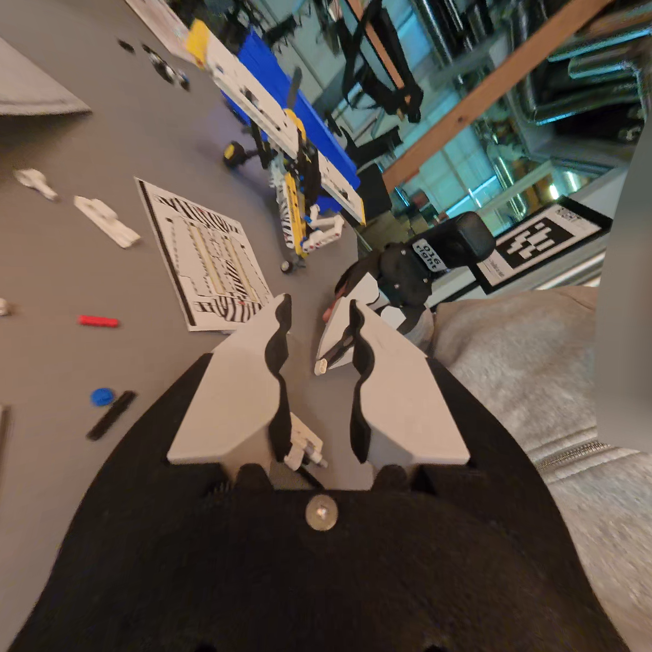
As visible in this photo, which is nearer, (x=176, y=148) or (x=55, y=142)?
(x=55, y=142)

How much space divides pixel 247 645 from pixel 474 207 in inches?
236.46

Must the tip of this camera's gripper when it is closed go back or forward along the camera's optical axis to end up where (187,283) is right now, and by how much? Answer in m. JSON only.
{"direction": "forward", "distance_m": 0.044}

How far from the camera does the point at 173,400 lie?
0.251 feet

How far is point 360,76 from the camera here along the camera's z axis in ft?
5.26

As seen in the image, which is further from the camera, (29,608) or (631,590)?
(631,590)

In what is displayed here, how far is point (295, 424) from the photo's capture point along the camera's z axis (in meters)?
0.20

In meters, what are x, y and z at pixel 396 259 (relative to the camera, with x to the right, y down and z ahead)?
(0.076, -0.072, 0.295)

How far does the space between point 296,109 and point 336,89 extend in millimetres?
1362

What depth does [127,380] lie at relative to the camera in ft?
0.45

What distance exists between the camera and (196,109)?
385mm

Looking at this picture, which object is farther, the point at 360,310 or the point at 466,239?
the point at 466,239

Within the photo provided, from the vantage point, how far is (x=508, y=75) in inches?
87.35

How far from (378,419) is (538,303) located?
1.205 feet

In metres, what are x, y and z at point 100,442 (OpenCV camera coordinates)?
(-0.097, 0.050, 0.117)

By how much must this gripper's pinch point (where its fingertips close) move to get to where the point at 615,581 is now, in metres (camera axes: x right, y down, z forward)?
(0.180, 0.173, 0.017)

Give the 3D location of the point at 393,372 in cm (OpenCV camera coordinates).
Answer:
(2.1, 1.5, 8.7)

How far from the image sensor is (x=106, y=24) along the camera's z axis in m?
0.31

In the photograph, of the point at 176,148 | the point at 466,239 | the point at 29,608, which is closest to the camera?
the point at 29,608

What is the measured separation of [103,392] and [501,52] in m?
4.87

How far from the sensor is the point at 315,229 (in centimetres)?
30.6

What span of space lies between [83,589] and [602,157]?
13.644ft

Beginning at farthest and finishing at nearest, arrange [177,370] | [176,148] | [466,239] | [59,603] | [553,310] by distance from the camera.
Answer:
[553,310] > [176,148] > [466,239] > [177,370] > [59,603]

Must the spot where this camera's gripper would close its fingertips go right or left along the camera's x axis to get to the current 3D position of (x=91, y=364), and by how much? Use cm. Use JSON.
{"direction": "left", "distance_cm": 11.1}

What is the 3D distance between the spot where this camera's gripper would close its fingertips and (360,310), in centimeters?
3.5

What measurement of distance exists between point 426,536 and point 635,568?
0.790ft

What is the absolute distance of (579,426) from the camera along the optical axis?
226 millimetres
